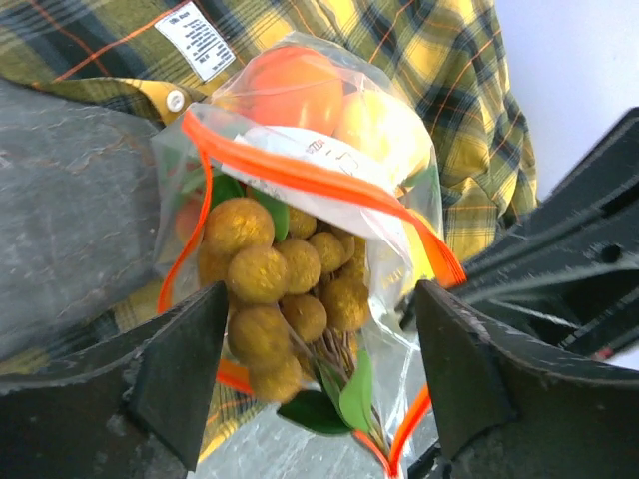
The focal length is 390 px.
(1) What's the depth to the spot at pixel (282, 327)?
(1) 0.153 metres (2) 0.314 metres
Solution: (1) 0.153 metres
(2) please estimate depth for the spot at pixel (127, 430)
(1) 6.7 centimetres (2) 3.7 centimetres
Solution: (1) 6.7 centimetres
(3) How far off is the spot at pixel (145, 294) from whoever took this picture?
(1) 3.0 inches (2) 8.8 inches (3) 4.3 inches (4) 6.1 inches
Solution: (2) 8.8 inches
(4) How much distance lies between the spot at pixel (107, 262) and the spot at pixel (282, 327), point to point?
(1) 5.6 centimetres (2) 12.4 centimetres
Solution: (2) 12.4 centimetres
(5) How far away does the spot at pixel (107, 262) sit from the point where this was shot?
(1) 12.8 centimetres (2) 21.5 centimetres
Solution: (2) 21.5 centimetres
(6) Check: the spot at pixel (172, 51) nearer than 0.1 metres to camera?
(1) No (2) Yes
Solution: (1) No
